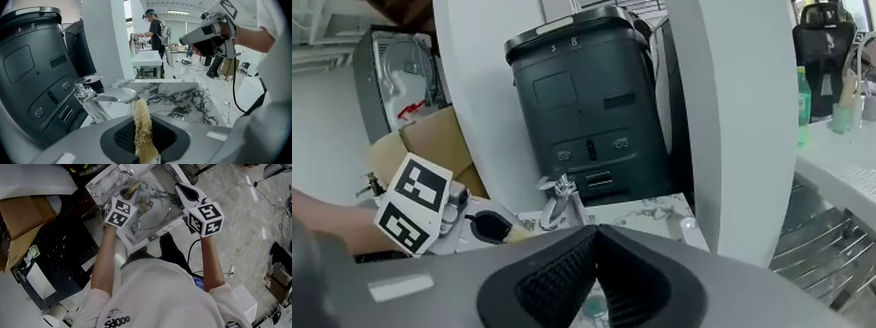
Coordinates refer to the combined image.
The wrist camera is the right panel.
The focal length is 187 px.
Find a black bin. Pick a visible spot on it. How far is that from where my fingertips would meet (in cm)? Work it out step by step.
Where the fingertips would meet: pixel (589, 226), depth ≈ 10.7 cm
Black bin: pixel (584, 106), depth ≈ 67.2 cm
Forward = object depth - fingertip depth = 67.2 - 10.7 = 56.5 cm
Right of the fingertips ≈ -5.5 cm
Down from the fingertips ≈ -17.0 cm
Total distance = sqrt(forward^2 + right^2 + down^2) = sqrt(56.5^2 + (-5.5)^2 + (-17.0)^2) = 59.3 cm
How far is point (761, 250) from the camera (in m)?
0.42
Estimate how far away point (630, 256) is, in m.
0.07
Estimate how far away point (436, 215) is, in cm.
15.4
